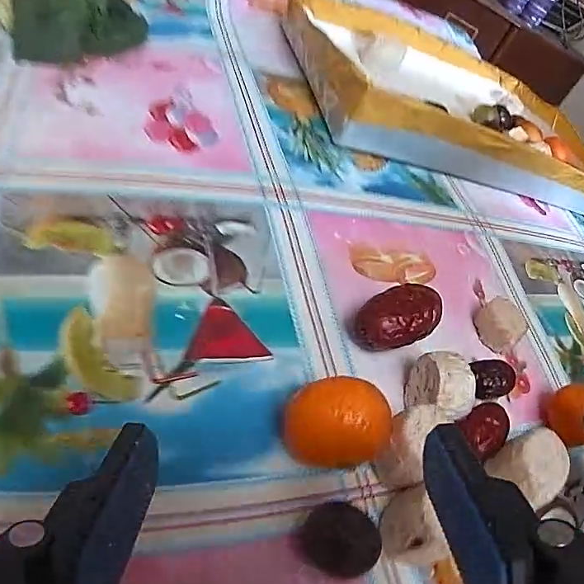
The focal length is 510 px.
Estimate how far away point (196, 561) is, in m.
0.141
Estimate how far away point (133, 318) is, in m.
0.184
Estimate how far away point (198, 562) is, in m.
0.141
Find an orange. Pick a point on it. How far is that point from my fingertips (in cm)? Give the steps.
Where the fingertips would meet: at (289, 430), depth ≈ 13.1 cm
Orange: at (336, 421), depth ≈ 15.8 cm
Ahead = object depth - fingertip depth = 15.8 - 13.1 = 2.7 cm
Right of the fingertips ≈ 1.5 cm
Down from the fingertips ≈ 0.5 cm
Total distance = sqrt(ahead^2 + right^2 + down^2) = sqrt(2.7^2 + 1.5^2 + 0.5^2) = 3.1 cm
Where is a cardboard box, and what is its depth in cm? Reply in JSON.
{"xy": [378, 120], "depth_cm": 29.0}
